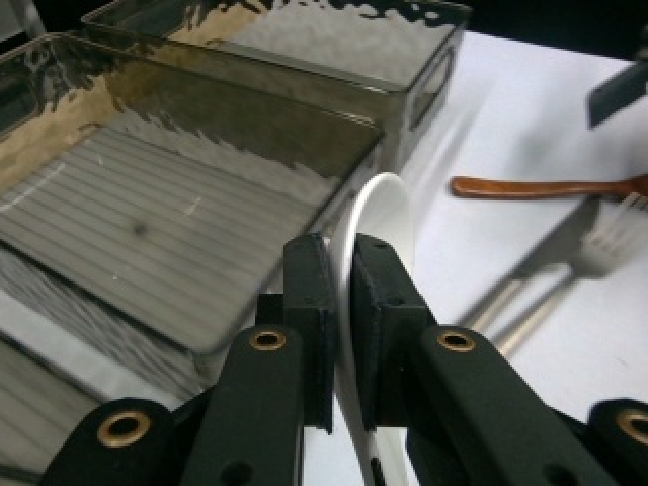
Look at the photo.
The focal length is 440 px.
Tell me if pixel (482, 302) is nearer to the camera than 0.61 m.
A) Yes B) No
A)
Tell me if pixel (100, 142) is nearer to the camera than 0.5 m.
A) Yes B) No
A)
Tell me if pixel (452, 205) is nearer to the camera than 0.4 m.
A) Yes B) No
A)
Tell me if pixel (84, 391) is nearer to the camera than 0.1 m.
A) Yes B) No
B)
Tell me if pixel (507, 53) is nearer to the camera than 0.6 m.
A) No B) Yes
B)
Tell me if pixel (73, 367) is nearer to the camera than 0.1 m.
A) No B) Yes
A)
